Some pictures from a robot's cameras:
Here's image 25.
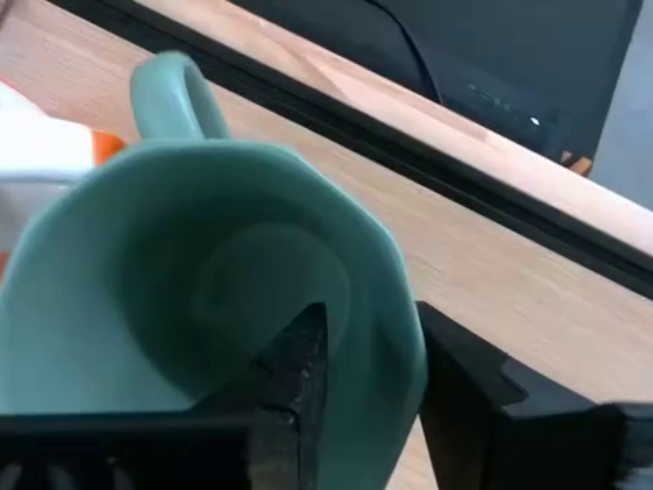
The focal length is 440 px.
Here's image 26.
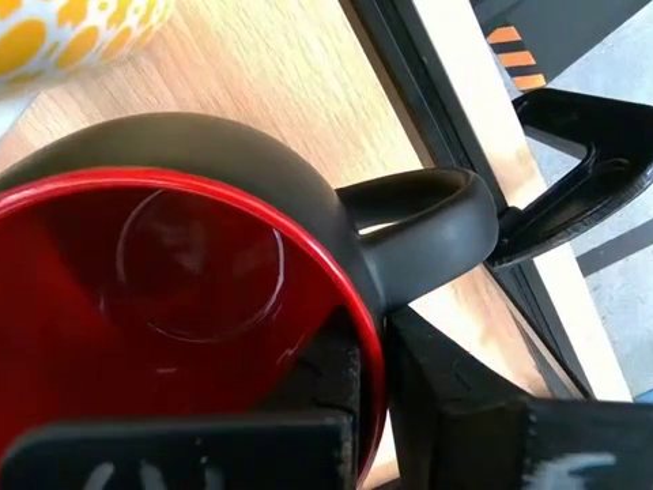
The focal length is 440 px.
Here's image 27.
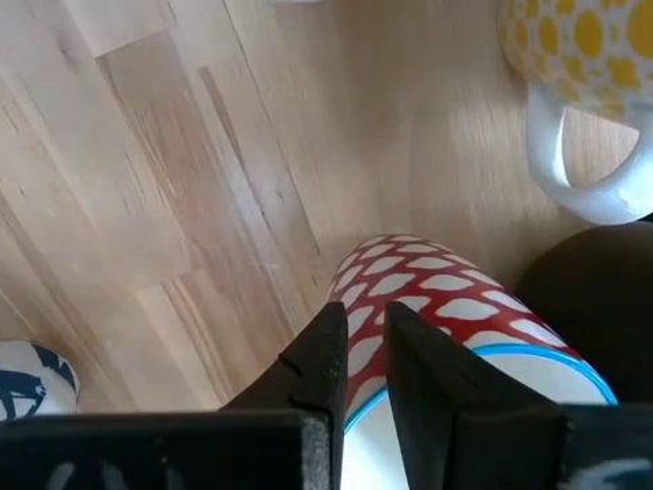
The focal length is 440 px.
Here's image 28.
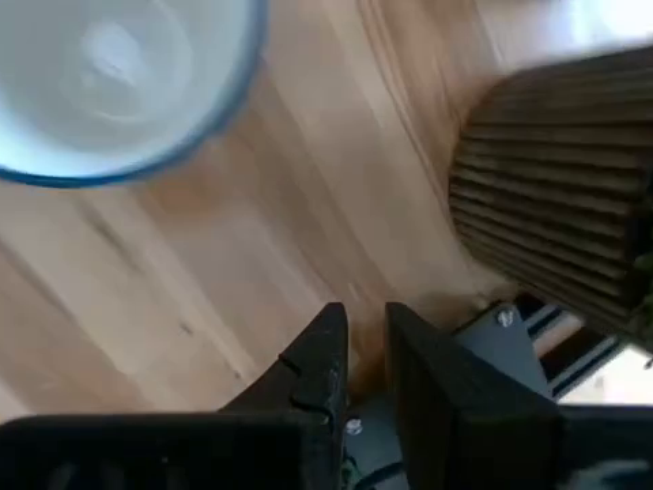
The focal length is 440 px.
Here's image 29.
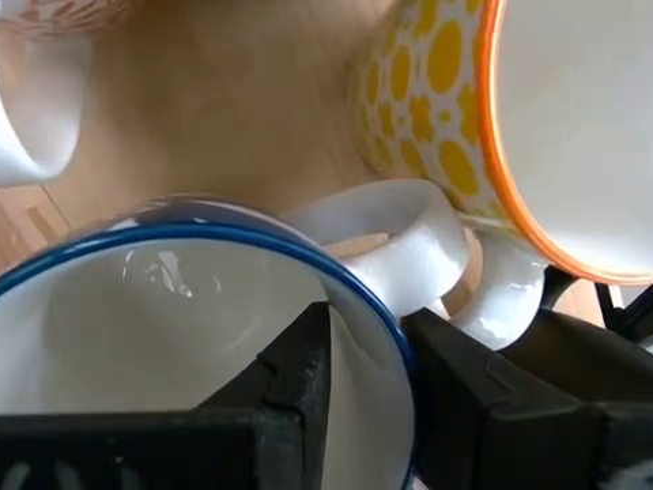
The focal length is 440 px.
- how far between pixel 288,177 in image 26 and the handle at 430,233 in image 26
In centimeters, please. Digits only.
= 4
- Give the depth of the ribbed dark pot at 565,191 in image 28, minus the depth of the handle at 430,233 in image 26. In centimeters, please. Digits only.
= 7
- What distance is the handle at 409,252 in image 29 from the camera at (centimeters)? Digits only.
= 10
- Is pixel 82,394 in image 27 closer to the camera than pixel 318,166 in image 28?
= no
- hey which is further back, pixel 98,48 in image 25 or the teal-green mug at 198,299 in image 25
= pixel 98,48 in image 25
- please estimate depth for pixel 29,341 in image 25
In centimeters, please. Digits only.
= 9
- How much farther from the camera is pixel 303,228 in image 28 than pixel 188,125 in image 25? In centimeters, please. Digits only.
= 12
